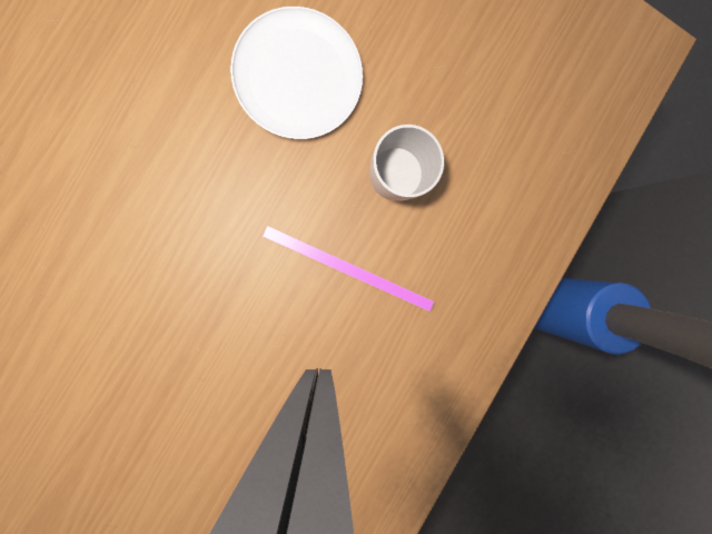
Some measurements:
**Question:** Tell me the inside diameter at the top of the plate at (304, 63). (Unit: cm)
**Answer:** 14.5 centimeters

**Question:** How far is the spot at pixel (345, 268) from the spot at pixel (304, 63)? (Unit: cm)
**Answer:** 24.5 centimeters

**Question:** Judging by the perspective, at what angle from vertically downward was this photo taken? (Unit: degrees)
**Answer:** 6°

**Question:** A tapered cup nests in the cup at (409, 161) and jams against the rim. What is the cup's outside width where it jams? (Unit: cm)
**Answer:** 7.0 centimeters

